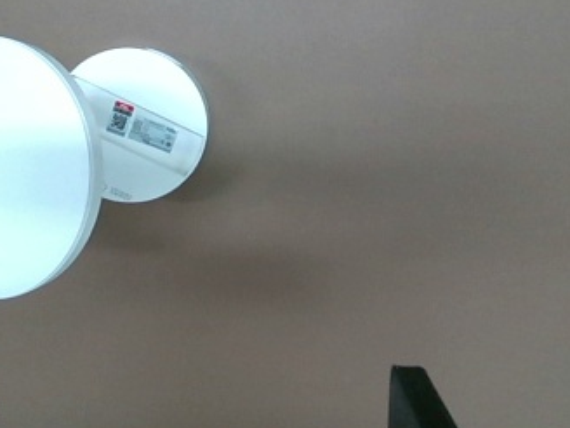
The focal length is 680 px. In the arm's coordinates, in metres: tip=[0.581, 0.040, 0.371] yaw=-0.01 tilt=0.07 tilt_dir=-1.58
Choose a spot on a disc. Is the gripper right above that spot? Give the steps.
Disc: at (40, 160)
Going straight down, the gripper lands at: (222, 128)
Gap right in the image ≈ -0.071 m
Gap up in the image ≈ 0.028 m (measured parallel to the ground, though from here the point appears below the landing spot)
Image right, in the arm's axes = (cos(yaw), sin(yaw)) = (cos(-0.01), sin(-0.01)) = (1.000, -0.010)
Image up, in the arm's axes = (-sin(yaw), cos(yaw)) = (0.010, 1.000)
Move = gap right · image right + gap up · image up = -0.071 · (1.000, -0.010) + 0.028 · (0.010, 1.000) = (-0.071, 0.029) m
New position = tip + move = (0.581, 0.040) + (-0.071, 0.029) = (0.510, 0.069) m
Distance to move = √((-0.071)² + 0.029²) = 0.077 m
Lined up (within 0.02 m)? 0.077 ≥ 0.02, so no
